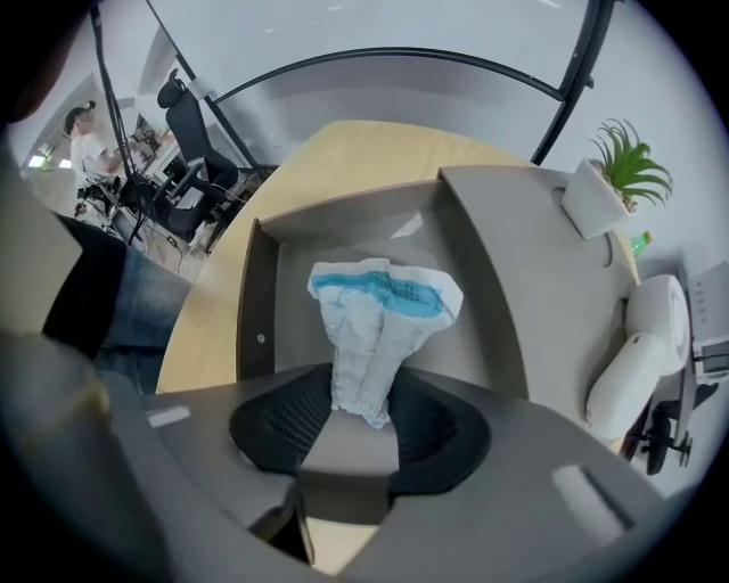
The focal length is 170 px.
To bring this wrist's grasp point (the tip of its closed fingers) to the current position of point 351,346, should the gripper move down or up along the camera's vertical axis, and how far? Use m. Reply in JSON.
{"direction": "up", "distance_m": 0.023}

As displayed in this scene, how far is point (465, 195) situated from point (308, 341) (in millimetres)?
156

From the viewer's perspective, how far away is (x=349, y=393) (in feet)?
0.29

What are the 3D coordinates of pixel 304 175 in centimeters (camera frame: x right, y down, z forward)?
(-8.0, -15.1, 19.9)

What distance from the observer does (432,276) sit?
0.271 feet

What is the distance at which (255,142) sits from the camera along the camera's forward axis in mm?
963

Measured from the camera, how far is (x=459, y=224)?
0.360ft

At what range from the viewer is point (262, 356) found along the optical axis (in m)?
0.12

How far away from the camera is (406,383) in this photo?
74 mm

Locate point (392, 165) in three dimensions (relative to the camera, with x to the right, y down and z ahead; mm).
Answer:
(34, -148, 180)

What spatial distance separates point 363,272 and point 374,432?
0.11 meters

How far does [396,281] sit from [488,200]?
0.285ft

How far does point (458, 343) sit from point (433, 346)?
0.059ft

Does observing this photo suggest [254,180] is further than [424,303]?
Yes

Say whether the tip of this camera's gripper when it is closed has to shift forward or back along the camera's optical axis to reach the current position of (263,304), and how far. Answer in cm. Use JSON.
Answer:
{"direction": "forward", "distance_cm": 2.4}

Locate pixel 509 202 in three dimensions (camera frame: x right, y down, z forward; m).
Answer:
(0.101, -0.060, 0.091)

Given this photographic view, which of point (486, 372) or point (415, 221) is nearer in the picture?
point (486, 372)

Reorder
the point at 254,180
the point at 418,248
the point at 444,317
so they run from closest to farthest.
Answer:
the point at 444,317
the point at 418,248
the point at 254,180

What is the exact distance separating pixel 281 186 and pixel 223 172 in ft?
4.14

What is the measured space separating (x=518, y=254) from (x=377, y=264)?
84 mm

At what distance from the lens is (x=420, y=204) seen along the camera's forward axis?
13.5cm

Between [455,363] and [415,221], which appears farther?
[415,221]

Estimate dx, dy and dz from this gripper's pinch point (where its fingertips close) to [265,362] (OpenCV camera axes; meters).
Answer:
(-0.071, 0.006, 0.013)

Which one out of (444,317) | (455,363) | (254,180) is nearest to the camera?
(444,317)

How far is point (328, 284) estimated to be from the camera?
9.4cm

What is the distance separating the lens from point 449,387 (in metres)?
0.06

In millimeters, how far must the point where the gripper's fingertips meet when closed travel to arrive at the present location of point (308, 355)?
41
